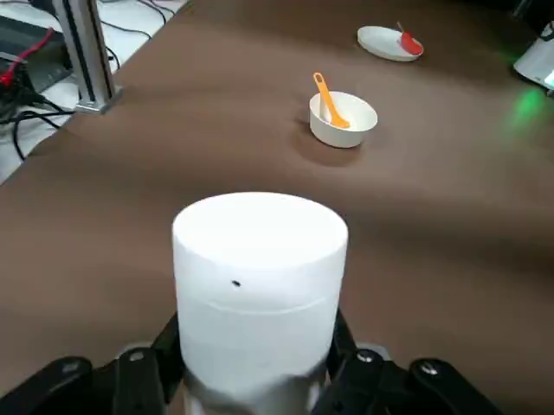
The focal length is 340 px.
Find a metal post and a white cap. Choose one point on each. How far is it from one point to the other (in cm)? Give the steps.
Metal post: pixel (86, 52), depth ≈ 48.4 cm
White cap: pixel (260, 250), depth ≈ 8.9 cm
Offset in the image plane ≈ 36.6 cm
Depth offset = 48.4 - 8.9 = 39.5 cm
Distance = √(offset in the image plane² + depth offset²) = √(36.6² + 39.5²) = 53.8 cm
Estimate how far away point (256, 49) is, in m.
0.78
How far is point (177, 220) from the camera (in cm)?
10.2
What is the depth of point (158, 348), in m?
0.11
